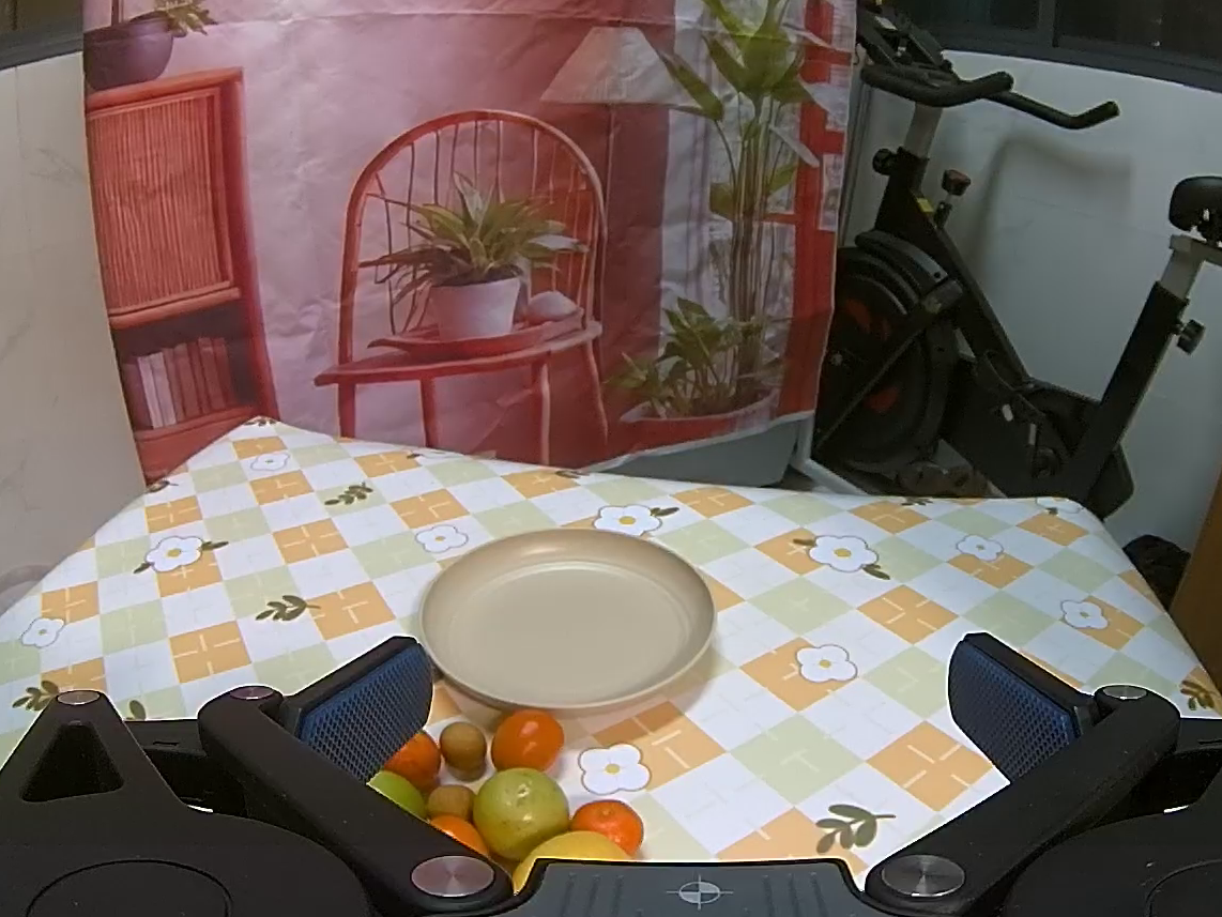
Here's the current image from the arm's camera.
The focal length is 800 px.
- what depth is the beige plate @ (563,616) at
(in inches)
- roughly 21.1 in
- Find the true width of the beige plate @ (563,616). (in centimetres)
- roughly 19.4 cm
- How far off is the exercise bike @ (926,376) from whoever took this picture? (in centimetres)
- roughly 149.3 cm
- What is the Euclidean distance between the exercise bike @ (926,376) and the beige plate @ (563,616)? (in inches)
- roughly 44.5 in
